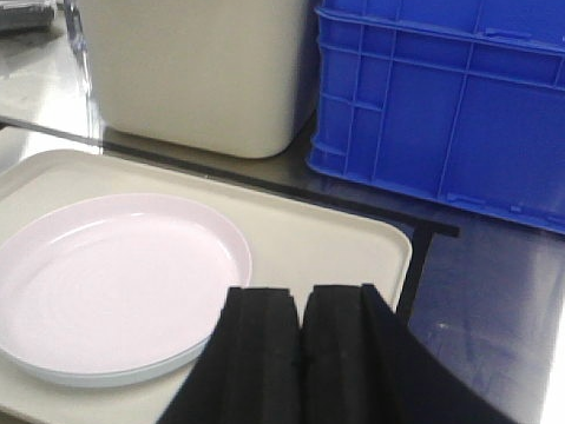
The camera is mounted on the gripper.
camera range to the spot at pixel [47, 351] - 0.38 metres
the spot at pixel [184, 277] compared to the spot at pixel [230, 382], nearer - the spot at pixel [230, 382]
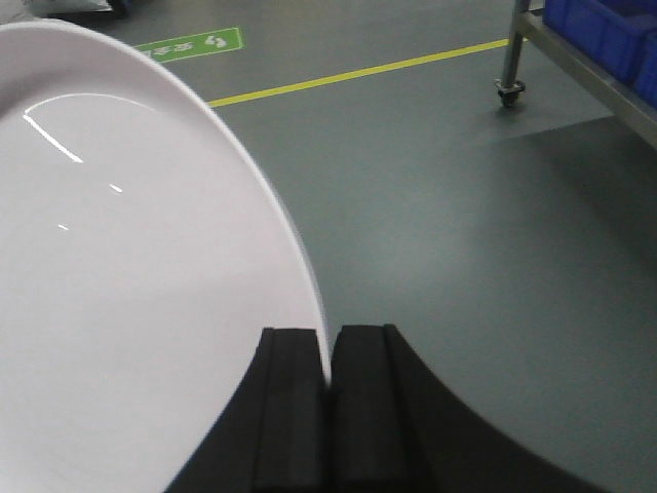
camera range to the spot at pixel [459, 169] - 1.81 metres
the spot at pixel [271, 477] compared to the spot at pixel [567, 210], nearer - the spot at pixel [271, 477]
